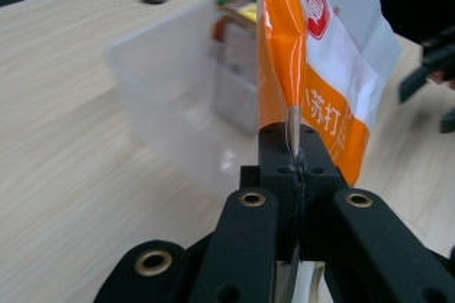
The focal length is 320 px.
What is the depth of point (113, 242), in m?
0.236
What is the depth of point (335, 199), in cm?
7.3
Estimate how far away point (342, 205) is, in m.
0.071
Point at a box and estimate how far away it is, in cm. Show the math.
Position in the image: (163, 60)
Edge pixels: (157, 23), (213, 190)
Size in pixels = √((213 − 157)² + (190 − 23)²) = 176 px
Actual size ≈ 15.3 cm
Distance = focal length × actual size ÷ size in pixels = 320 × 15.3 ÷ 176 = 27.8 cm
